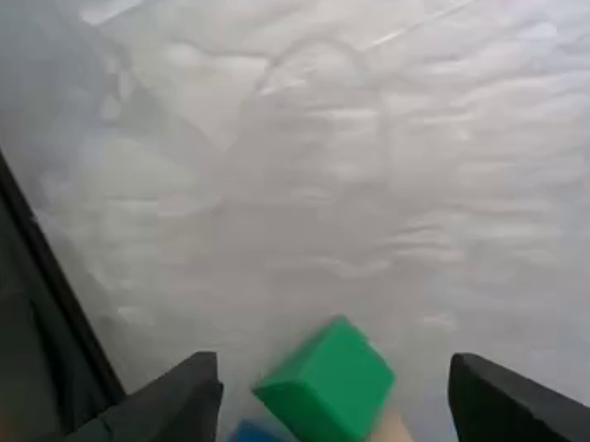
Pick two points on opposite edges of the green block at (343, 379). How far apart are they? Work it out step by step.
True span ~ 4.0 cm
Opposite edges: (291, 432), (374, 349)
Apparent span = sqrt((374 - 291)**2 + (432 - 349)**2) = 117 px
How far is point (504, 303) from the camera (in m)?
0.186
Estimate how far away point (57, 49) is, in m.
0.160
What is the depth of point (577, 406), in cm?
7.7
